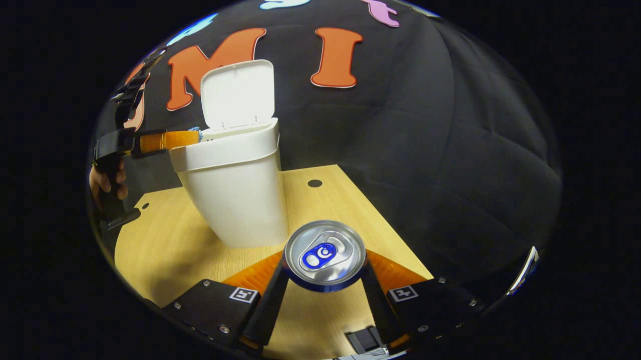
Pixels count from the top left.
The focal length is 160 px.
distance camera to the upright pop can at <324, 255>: 10.6 cm
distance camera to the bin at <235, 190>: 22.3 cm
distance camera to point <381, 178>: 68.9 cm
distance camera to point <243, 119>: 32.5 cm
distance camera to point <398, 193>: 67.3 cm
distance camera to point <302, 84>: 40.4 cm
